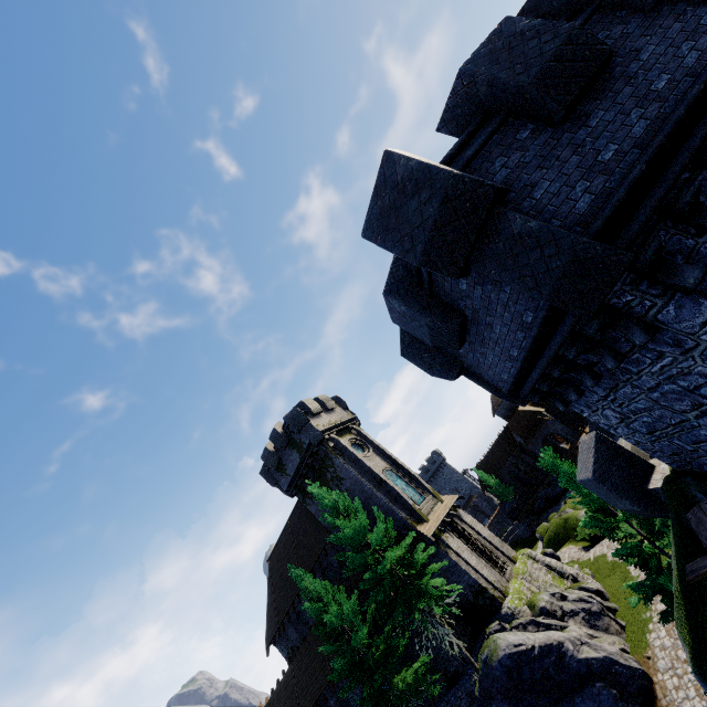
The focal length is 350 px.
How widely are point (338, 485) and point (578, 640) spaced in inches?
664

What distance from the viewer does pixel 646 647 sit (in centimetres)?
1792

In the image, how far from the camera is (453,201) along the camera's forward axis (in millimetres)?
4945

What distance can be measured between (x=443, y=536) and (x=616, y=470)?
60.6ft

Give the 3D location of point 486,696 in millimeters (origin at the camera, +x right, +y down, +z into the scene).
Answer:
(6478, 16692, 17203)

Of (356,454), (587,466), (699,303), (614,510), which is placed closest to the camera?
(699,303)

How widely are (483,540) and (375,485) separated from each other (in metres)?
9.08

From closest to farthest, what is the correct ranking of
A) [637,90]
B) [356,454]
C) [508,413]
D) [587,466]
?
[637,90] < [587,466] < [356,454] < [508,413]

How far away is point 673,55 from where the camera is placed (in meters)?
5.27

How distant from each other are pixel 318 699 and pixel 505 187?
120ft

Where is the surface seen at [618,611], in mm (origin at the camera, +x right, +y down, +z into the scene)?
(15858, 15460, 21188)

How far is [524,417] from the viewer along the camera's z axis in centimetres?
5666

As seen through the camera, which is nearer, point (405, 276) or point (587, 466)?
point (405, 276)

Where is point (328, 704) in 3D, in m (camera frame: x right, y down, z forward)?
(-1.86, 26.18, 26.39)

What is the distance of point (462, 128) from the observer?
645 centimetres

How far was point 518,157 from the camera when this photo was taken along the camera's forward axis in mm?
5289

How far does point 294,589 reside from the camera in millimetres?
31469

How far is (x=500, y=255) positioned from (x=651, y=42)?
425cm

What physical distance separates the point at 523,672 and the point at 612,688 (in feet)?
12.7

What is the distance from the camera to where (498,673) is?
17.0m

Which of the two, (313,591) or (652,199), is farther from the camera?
(313,591)

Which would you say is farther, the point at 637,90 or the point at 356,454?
the point at 356,454

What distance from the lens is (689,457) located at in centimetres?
688
